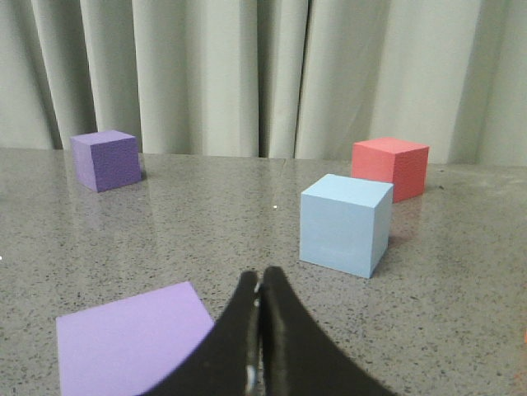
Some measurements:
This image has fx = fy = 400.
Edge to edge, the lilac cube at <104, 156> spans 0.079 m.
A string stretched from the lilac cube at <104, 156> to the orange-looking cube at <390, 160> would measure 0.336 m.
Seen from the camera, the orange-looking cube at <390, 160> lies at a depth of 0.450 m.
